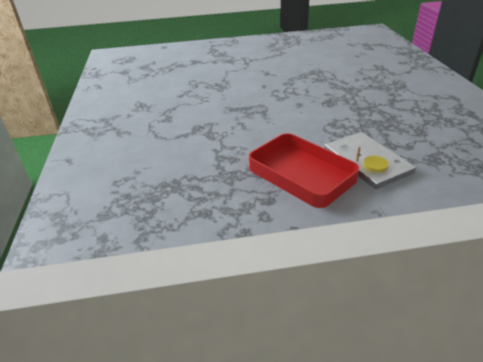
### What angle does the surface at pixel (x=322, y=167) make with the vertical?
90 deg

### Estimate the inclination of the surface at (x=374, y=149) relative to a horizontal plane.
0 deg

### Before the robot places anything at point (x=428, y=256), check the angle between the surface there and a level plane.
90 deg

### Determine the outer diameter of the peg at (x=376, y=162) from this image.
5 cm

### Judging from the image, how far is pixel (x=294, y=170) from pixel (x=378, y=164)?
16 cm

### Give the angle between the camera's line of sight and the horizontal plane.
38 deg

